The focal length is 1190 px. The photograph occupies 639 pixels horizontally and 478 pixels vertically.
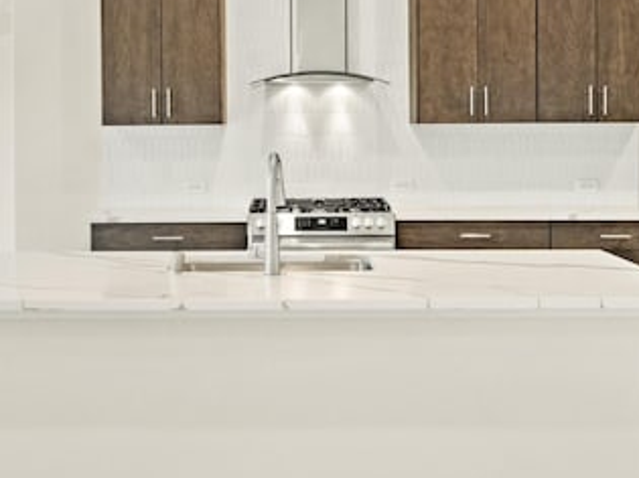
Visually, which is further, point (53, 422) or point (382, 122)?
point (382, 122)

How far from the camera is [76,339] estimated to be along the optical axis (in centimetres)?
303

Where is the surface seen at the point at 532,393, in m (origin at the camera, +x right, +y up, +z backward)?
(0.54, -0.39, -3.06)

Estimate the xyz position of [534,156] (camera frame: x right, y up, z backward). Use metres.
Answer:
(1.12, 0.43, -6.26)

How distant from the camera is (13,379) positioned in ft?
9.95

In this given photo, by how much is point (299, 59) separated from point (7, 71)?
1.68 meters

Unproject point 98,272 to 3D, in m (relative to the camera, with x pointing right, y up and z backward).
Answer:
(-0.62, -0.09, -3.32)

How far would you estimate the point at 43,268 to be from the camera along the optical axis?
11.2ft

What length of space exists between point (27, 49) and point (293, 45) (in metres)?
1.47

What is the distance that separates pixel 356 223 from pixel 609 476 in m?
2.70

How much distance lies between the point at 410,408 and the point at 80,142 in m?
3.72

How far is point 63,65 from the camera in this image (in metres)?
6.31

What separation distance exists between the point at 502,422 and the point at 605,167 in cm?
347

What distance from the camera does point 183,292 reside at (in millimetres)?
2954

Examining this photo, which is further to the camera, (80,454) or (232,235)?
(232,235)

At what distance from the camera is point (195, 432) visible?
3058 millimetres

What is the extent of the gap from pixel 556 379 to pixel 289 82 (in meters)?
3.42

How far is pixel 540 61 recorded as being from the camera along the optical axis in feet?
19.1

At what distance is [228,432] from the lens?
3.06 meters

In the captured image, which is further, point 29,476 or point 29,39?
point 29,39

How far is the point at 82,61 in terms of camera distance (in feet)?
20.7
